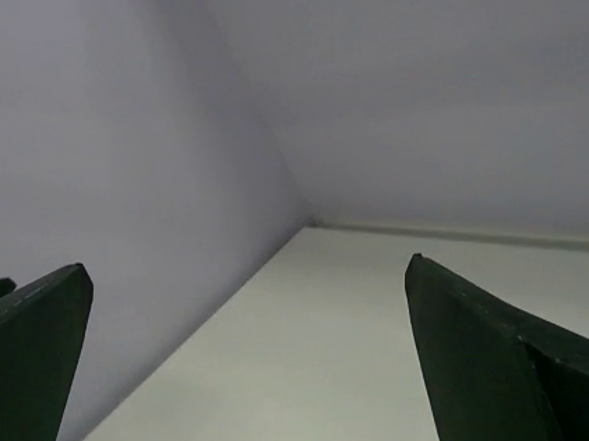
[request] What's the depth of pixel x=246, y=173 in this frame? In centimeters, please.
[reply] 106.6 centimeters.
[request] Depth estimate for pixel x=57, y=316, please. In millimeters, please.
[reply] Roughly 124 millimeters.
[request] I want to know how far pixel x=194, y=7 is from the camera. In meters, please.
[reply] 0.966 meters, roughly.
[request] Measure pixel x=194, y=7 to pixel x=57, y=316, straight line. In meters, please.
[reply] It's about 0.942 meters.
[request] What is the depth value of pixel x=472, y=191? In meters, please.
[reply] Depth: 0.857 meters.
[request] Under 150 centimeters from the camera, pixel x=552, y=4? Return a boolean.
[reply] true
